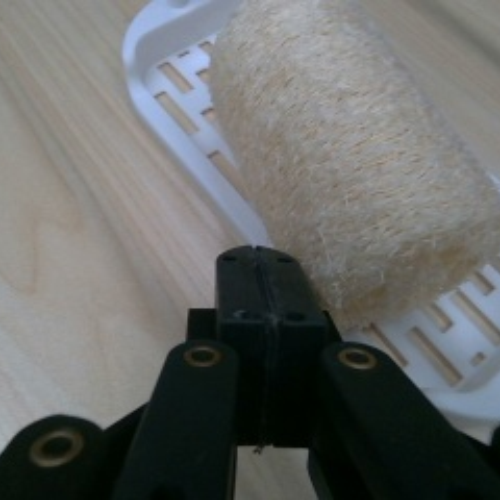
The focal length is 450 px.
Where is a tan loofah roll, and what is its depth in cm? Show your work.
Location: (371, 192)
Edges: (259, 212), (417, 92)
Span in the image = √((417 - 259)² + (212 - 92)²) = 198 px
Real span ≈ 4.6 cm
Distance from the camera = focal length × real span / span in the image = 450 × 4.6 / 198 = 10.5 cm
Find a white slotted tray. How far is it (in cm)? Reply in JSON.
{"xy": [463, 344], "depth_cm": 12.3}
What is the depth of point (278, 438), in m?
0.076
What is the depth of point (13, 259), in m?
0.135
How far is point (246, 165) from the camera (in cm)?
12.2
